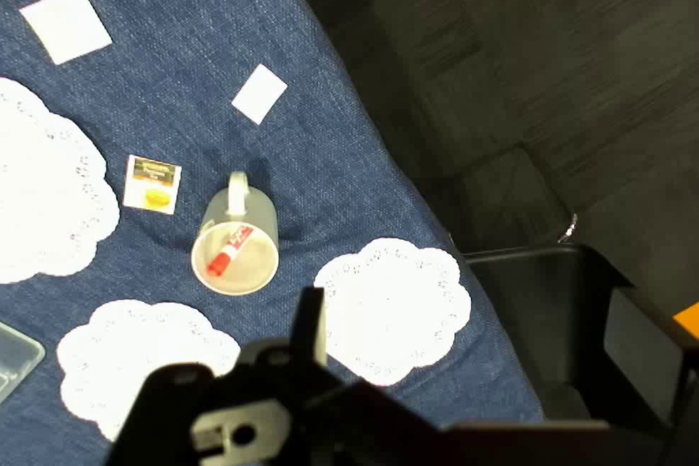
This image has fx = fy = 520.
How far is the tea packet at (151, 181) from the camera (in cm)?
65.5
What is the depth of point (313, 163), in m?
0.644
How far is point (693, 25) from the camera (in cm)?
148.4
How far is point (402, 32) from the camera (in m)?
1.342
